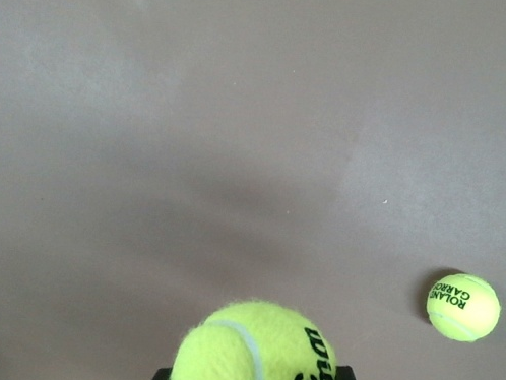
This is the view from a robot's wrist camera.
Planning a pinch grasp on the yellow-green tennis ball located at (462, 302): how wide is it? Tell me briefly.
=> About 6.5 cm across.
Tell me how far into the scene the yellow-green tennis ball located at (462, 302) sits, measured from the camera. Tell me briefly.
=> Somewhere near 37.3 cm.
